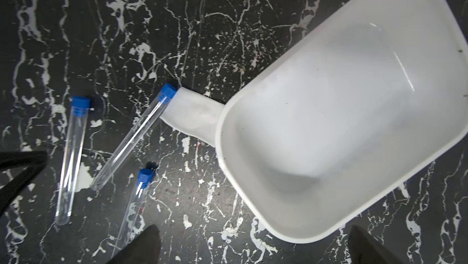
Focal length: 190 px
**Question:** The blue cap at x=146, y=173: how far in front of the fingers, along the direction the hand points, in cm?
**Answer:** 12.6 centimetres.

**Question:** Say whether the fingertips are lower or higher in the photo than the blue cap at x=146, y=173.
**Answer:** Lower.

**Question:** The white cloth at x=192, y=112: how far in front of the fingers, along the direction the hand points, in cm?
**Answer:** 15.2 centimetres.

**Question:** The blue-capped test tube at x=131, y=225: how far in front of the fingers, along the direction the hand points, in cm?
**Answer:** 11.2 centimetres.

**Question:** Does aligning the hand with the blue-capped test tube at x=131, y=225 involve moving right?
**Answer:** No.

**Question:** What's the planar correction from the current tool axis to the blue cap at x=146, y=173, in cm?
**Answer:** 13.8 centimetres left / 7.0 centimetres down.

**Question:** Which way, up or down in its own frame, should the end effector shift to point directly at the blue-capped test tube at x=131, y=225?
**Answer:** Down.

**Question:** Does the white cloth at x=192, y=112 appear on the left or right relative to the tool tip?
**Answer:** Left.

